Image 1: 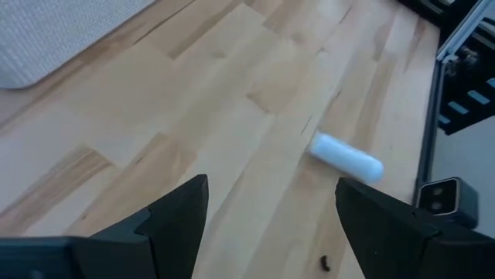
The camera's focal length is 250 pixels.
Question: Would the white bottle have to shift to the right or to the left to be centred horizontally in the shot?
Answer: left

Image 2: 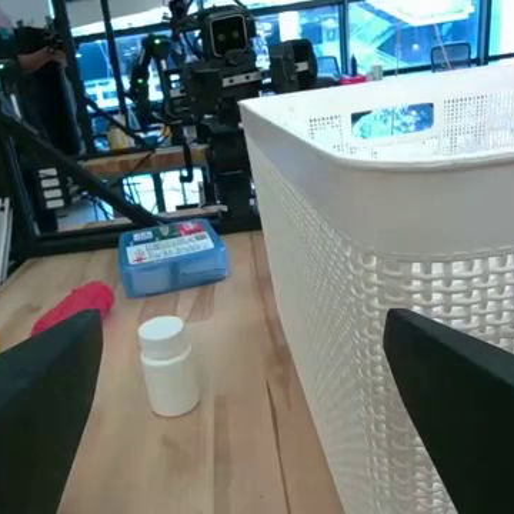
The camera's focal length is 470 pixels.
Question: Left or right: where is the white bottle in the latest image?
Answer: left

